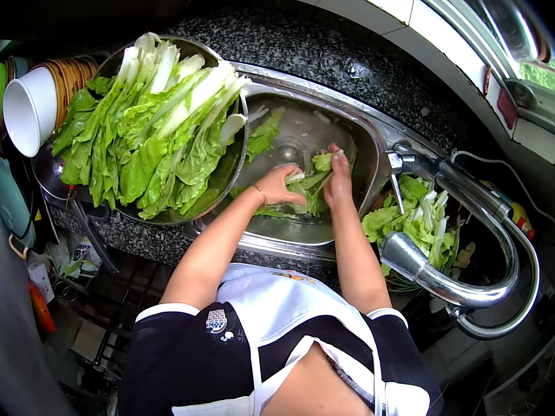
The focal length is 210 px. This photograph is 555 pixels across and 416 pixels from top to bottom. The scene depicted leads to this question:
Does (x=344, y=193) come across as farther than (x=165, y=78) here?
Yes

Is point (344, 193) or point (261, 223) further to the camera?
point (261, 223)

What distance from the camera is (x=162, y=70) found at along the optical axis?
0.201 metres

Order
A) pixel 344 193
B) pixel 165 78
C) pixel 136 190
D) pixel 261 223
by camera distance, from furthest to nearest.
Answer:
1. pixel 261 223
2. pixel 344 193
3. pixel 136 190
4. pixel 165 78

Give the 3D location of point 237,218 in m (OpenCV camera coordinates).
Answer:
(-0.074, 0.019, 0.397)

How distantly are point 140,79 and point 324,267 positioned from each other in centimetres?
54.2

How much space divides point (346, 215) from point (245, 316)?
30.1 cm

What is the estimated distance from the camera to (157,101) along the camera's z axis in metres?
0.208

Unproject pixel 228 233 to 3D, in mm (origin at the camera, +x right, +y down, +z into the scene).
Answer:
(-88, 46, 373)

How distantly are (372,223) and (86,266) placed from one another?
132.4 centimetres

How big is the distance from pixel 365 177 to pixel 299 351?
41.0 cm

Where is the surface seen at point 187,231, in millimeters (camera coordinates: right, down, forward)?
(-198, 50, 443)

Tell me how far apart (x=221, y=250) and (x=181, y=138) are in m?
0.203

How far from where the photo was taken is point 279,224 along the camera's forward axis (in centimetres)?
55.2

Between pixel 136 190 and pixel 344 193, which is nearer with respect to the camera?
pixel 136 190

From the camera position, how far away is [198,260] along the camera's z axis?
318 millimetres

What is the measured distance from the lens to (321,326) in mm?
225

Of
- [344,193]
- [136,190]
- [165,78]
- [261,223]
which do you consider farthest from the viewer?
[261,223]

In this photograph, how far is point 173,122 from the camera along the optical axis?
8.65 inches

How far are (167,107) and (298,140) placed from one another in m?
0.320

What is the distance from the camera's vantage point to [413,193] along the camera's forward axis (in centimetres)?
38.5

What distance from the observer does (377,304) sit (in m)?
0.312

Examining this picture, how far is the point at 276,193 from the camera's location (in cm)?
44.0
